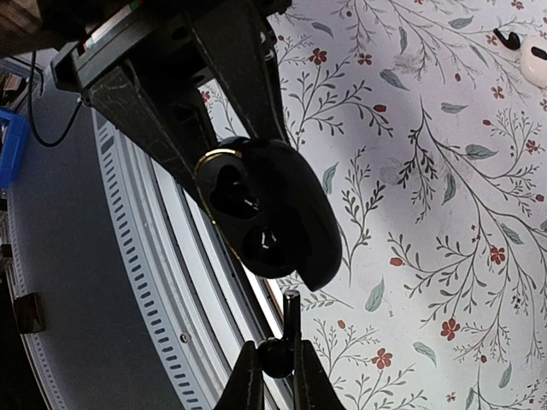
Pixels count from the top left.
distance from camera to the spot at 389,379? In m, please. 0.21
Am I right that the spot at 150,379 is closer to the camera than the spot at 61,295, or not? yes
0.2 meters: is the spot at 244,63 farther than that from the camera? no
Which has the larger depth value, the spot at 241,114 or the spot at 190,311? spot at 190,311
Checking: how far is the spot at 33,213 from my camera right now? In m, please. 0.41
